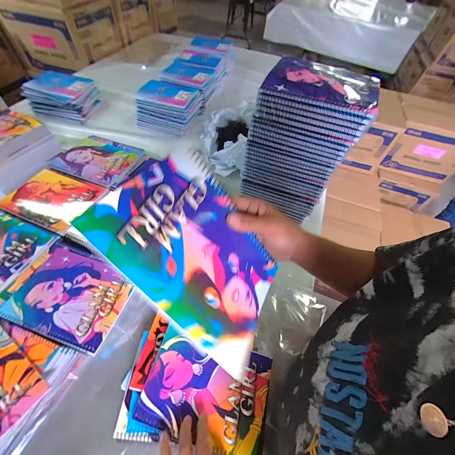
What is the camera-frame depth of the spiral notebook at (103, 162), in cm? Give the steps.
Edges: (49, 167), (145, 155)
Physical span across the line of sight ≈ 28.0 cm
Span in the image = √((145 − 49)² + (167 − 155)²) = 97 px
Focal length ≈ 220 px
Distance from the camera = focal length × physical span / span in the image = 220 × 28.0 / 97 = 63.5 cm
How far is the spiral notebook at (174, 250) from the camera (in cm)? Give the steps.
Edges: (81, 213), (243, 375)
Physical span across the line of sight ≈ 23.1 cm
Span in the image = √((243 − 81)² + (375 − 213)²) = 229 px
Distance from the camera = focal length × physical span / span in the image = 220 × 23.1 / 229 = 22.2 cm
